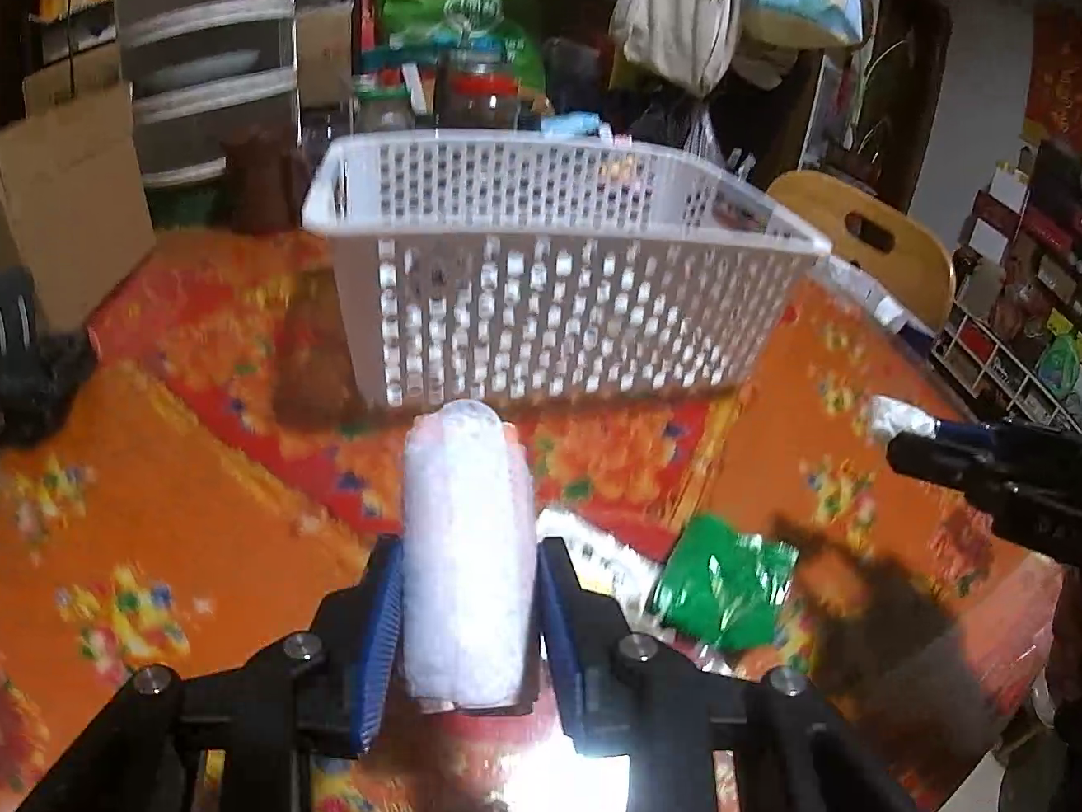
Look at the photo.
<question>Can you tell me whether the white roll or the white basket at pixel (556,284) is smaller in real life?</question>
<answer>The white roll</answer>
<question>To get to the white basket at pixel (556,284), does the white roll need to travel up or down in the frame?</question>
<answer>Up</answer>
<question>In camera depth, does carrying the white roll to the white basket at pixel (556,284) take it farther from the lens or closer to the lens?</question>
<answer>Farther</answer>
